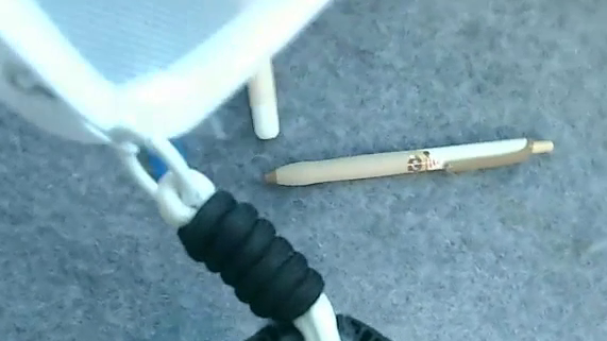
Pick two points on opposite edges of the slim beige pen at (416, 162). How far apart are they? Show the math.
Physical size ≈ 14.8 cm
Endpoints: (265, 178), (553, 148)
Size in the image = √((553 − 265)² + (178 − 148)²) = 290 px
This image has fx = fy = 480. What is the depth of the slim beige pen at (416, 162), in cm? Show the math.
Distance from the camera = focal length × physical size ÷ size in the image = 480 × 14.8 ÷ 290 = 24.5 cm
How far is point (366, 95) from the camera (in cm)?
23.7
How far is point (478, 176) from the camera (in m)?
0.250
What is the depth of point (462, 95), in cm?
24.4
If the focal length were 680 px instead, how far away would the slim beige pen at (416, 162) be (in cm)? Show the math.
Distance from the camera = focal length × physical size ÷ size in the image = 680 × 14.8 ÷ 290 = 34.7 cm
